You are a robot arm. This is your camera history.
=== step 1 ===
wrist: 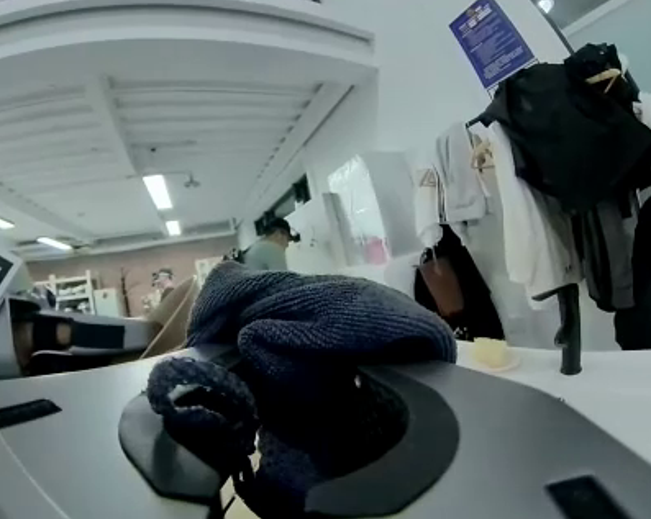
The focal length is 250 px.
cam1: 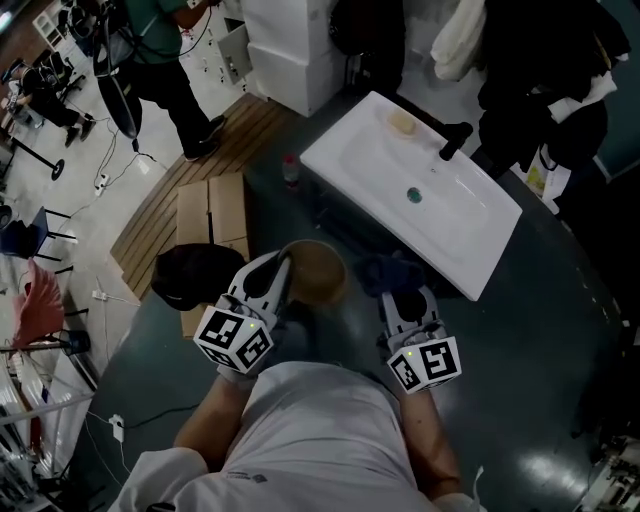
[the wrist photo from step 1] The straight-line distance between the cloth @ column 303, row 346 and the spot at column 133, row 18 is 1.71 m.
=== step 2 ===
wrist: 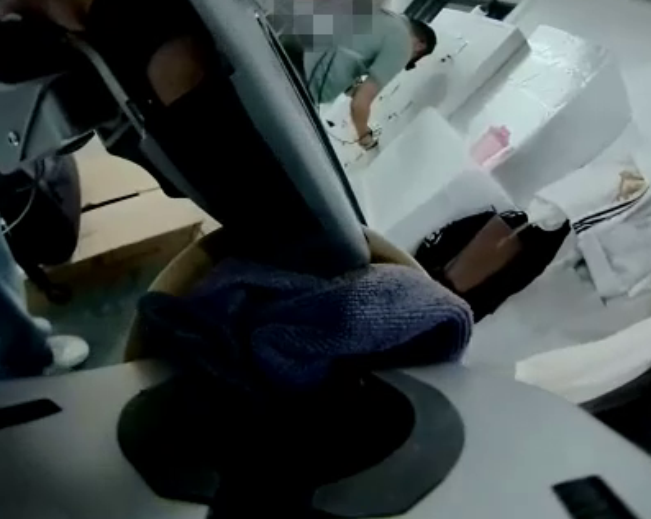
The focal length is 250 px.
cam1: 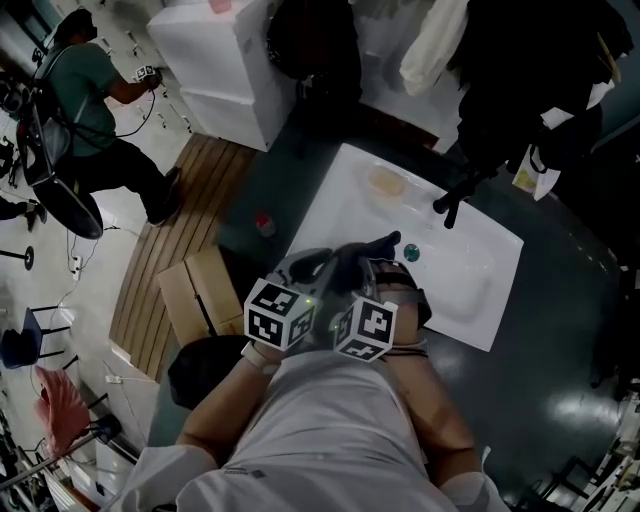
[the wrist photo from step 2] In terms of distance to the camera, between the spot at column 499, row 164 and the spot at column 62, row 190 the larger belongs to the spot at column 499, row 164.
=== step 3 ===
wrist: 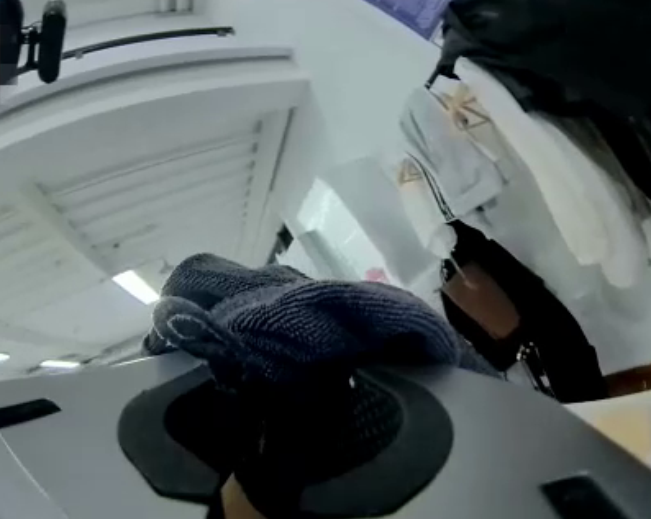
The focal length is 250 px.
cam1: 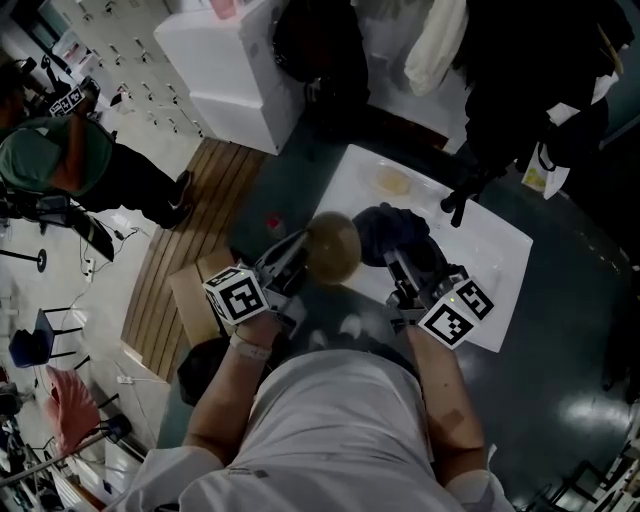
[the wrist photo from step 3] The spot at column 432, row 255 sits 1.17 m from the camera.
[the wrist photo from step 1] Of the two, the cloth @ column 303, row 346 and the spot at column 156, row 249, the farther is the spot at column 156, row 249.
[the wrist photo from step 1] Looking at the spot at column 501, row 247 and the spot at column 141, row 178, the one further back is the spot at column 141, row 178.
